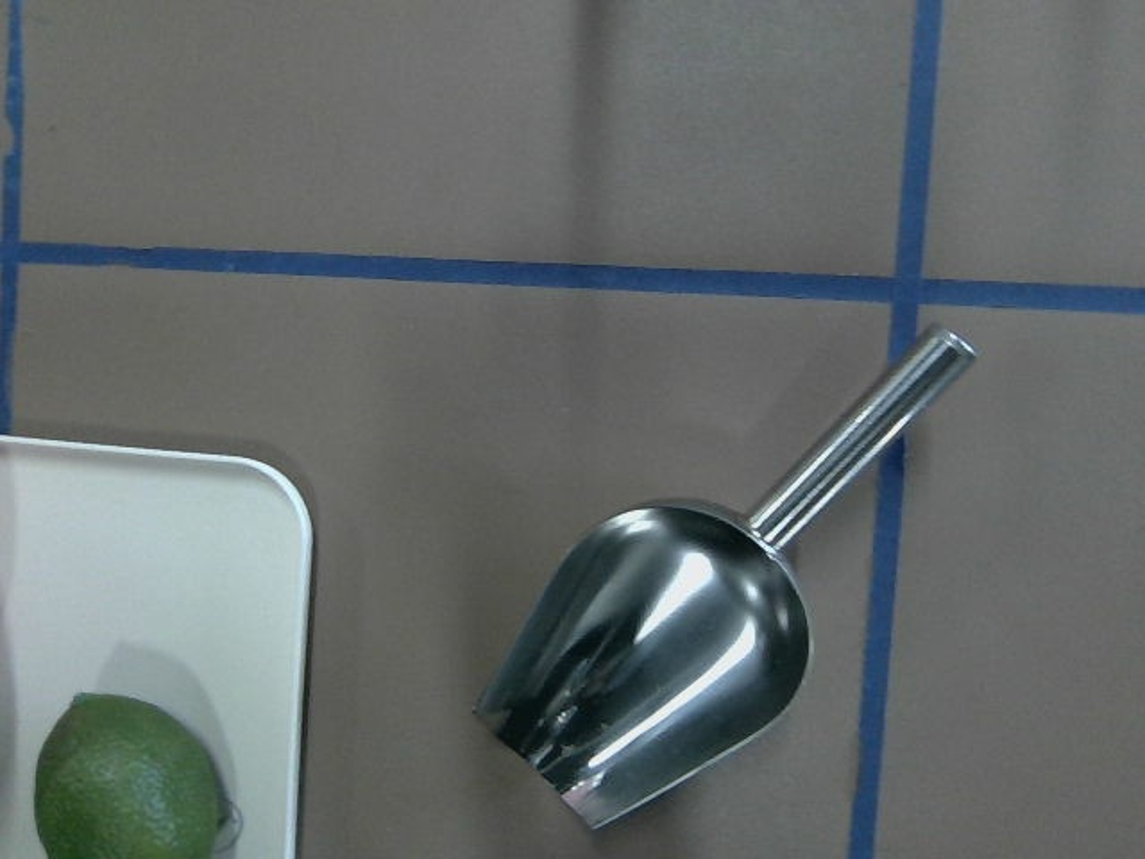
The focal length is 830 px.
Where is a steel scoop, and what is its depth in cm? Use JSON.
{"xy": [662, 648], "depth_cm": 31.9}
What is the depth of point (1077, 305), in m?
0.318
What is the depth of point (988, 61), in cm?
32.0
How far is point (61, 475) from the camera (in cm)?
38.6
